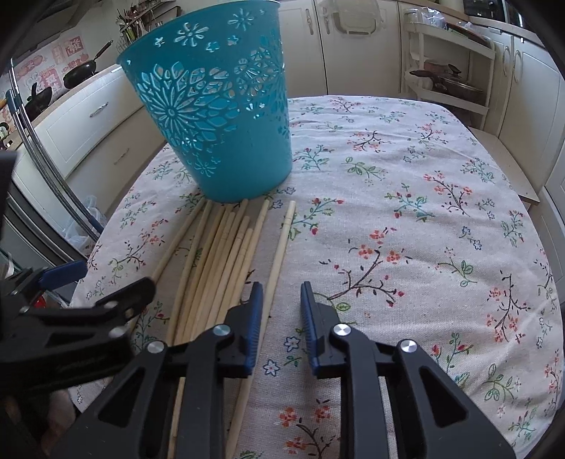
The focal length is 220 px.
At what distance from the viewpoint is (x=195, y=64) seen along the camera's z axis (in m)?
0.086

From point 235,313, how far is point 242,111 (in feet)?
0.401

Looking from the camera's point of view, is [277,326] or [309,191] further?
[309,191]

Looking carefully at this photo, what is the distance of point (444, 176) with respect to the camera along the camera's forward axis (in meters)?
0.165

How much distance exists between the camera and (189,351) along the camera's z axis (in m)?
0.067

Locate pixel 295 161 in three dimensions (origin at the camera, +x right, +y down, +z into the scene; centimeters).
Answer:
(1.3, -7.7, 21.3)

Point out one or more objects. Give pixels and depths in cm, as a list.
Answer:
- floral tablecloth [406,219]: 14.6 cm
- outermost chopstick [279,254]: 15.0 cm
- turquoise cut-out basket [215,117]: 12.0 cm

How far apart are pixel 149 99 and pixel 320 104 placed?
26.7 centimetres

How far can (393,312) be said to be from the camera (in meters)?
0.110

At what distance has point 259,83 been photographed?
4.58 inches

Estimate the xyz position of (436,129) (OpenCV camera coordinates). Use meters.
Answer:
(0.213, -0.148, 0.216)

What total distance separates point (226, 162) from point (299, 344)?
134 mm

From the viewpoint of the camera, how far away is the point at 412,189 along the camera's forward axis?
163 mm

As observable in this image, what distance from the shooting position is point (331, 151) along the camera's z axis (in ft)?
0.699

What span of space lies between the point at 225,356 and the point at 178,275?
106mm

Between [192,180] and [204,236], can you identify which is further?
[192,180]

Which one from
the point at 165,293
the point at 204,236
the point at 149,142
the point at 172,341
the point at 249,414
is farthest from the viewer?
the point at 149,142

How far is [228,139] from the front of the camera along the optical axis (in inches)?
5.40
